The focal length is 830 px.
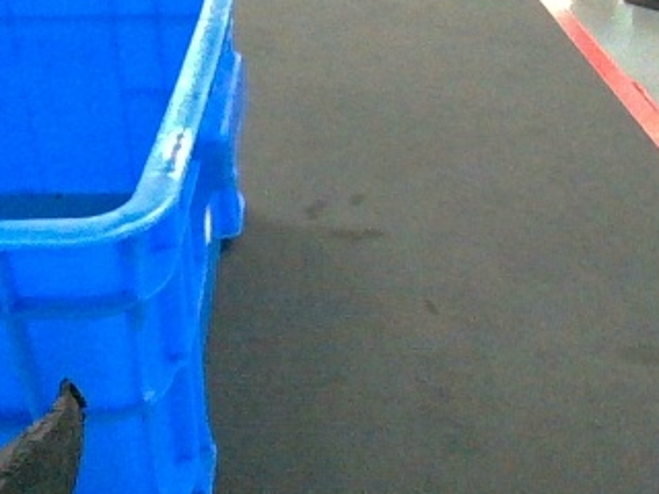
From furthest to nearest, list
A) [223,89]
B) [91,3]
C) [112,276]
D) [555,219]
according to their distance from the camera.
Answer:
[555,219] → [91,3] → [223,89] → [112,276]

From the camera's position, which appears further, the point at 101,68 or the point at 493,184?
the point at 493,184

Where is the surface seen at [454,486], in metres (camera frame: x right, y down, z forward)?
(0.057, 0.111, 0.379)

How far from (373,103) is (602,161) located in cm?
22.2

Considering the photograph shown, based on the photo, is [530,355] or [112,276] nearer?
[112,276]

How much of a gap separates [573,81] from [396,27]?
246 millimetres

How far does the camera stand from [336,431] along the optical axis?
1.340 feet

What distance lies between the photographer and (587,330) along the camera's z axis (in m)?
0.485

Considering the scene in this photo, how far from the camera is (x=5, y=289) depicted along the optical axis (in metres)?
0.252

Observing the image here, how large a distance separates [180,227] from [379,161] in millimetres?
414

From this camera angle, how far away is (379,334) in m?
0.476

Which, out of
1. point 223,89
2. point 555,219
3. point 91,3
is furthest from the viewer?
point 555,219

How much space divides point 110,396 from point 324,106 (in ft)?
1.774

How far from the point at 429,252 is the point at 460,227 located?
0.043 metres

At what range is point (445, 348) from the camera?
0.466 m

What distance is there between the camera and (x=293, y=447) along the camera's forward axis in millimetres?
398

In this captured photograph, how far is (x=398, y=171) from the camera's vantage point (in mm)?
665

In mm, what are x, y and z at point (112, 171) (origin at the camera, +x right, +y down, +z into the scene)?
(-151, -52, 576)

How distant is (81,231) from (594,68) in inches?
30.38

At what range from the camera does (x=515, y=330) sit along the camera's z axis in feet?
1.587

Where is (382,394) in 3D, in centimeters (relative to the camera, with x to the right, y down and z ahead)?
(2.7, 7.7, 43.2)

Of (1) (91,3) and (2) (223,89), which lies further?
(1) (91,3)

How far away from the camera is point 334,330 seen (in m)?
0.480
